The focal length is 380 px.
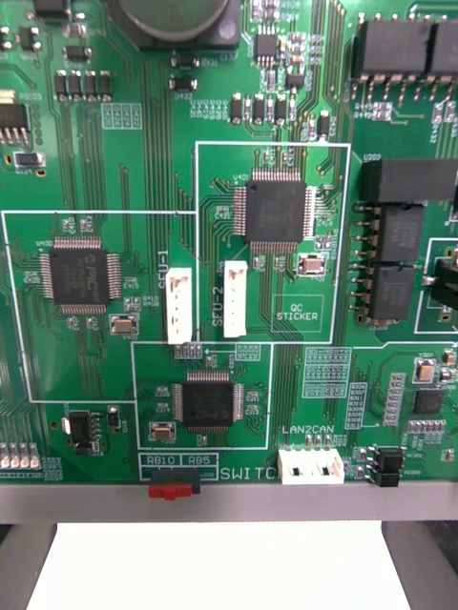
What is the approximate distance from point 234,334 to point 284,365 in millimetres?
13

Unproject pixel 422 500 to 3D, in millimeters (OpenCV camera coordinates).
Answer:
(44, 43, 82)

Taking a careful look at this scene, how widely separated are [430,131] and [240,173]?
0.104 feet

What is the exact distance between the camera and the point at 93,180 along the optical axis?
0.202ft

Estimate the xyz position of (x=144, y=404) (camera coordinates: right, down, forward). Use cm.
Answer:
(-1.6, 1.9, 7.4)

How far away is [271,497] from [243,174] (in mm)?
67

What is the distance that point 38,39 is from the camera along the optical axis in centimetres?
5.6

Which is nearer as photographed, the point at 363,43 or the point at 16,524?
the point at 363,43

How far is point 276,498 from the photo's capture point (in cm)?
8.1

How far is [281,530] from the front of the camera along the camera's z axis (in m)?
0.21

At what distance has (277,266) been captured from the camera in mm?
66

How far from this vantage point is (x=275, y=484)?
8.0 cm

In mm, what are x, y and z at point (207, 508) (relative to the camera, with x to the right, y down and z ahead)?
(-4, 44, 82)

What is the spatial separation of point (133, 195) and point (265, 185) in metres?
0.02

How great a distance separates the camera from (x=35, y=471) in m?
0.08

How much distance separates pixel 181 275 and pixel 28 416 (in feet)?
0.14

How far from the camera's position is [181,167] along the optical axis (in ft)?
0.20

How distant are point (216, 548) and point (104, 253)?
8.28 inches

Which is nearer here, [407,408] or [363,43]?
[363,43]

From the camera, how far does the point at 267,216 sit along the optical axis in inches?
2.49
